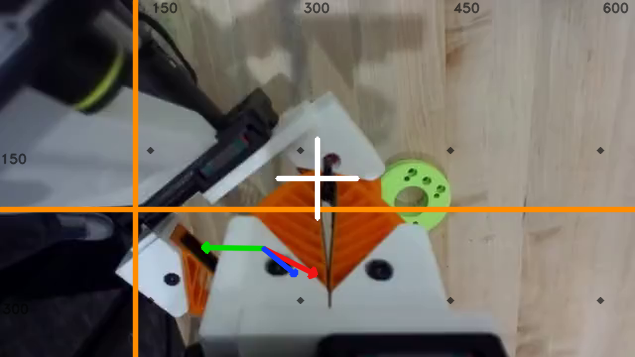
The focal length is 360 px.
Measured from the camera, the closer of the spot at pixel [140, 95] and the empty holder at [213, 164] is the spot at pixel [140, 95].
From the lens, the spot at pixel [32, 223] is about 1293mm away.
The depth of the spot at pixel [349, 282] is 133mm.
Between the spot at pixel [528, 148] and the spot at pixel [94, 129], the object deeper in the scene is the spot at pixel [528, 148].
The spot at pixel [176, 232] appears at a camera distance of 233mm.
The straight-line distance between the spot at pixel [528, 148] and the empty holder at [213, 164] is 357mm.
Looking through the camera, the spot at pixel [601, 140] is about 401mm away.
